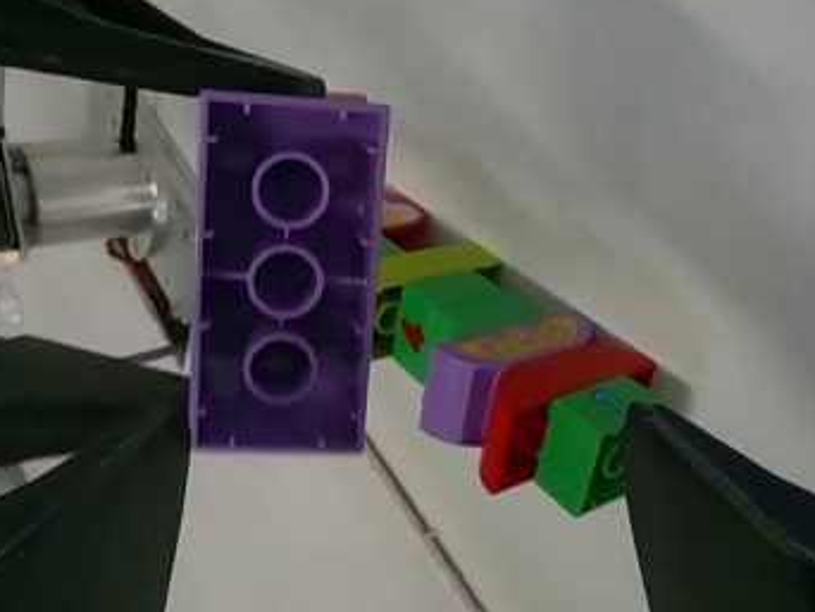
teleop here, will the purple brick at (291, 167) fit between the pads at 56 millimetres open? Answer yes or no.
yes
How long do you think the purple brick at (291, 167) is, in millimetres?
I'd say 62 millimetres.
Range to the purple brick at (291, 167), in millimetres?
The depth is 160 millimetres.
